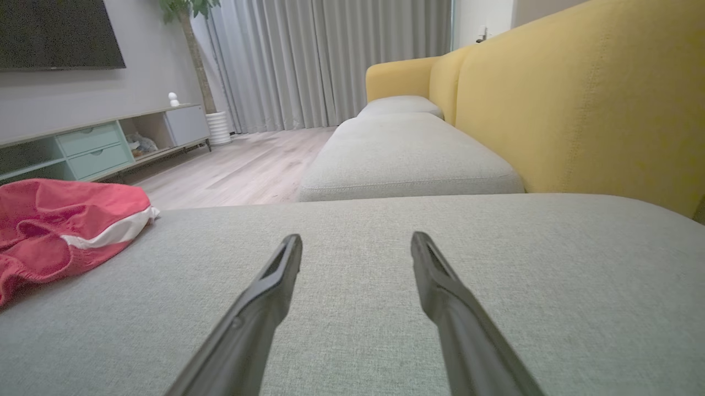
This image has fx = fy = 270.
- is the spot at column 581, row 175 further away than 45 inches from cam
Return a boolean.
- false
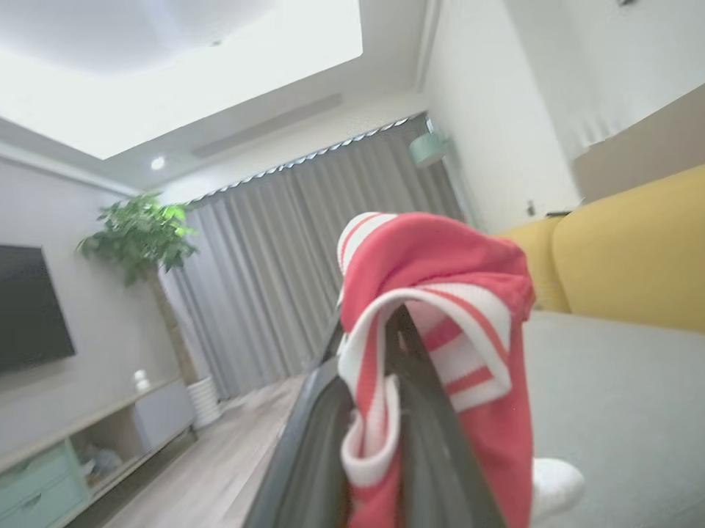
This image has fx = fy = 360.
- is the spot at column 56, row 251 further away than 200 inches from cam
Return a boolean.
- false
